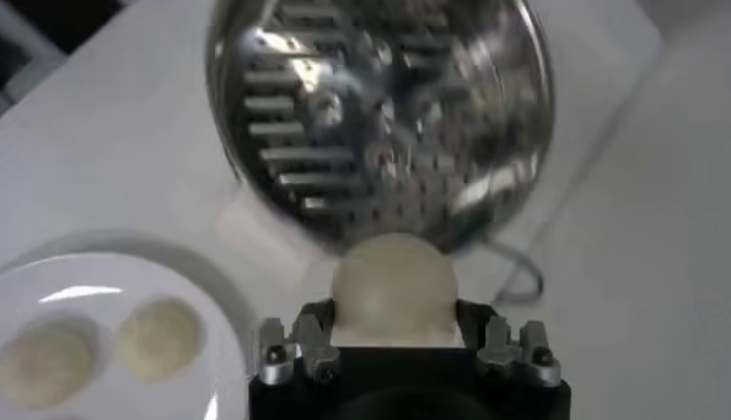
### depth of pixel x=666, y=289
Around 64.0 centimeters

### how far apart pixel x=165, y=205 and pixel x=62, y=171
Around 11.0 centimeters

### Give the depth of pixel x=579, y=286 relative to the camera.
Around 60.3 centimeters

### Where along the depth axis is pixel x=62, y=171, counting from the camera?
Around 44.7 centimeters

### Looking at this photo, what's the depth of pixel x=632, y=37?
Around 64.8 centimeters

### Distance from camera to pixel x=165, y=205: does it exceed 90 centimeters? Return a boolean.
False

